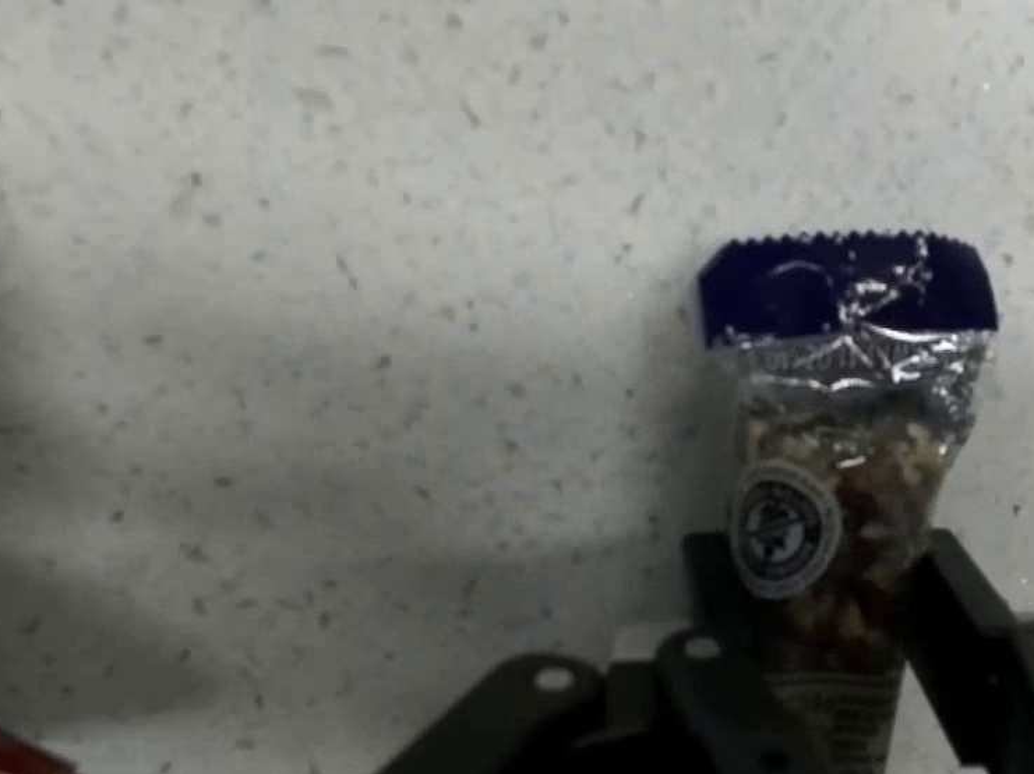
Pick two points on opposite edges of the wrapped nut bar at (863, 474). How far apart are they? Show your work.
Real size: about 7.6 cm
Opposite edges: (839, 233), (890, 738)
Size in the image = sqrt((890 - 839)^2 + (738 - 233)^2) = 508 px
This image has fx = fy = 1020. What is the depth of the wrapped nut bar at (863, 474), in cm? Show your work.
Distance = focal length * real size / size in the image = 1020 * 7.6 / 508 = 15.3 cm
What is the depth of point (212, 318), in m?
0.16
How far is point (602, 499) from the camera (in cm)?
16.9
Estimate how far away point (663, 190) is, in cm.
15.4
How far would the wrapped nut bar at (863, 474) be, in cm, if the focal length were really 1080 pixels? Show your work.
Distance = focal length * real size / size in the image = 1080 * 7.6 / 508 = 16.2 cm
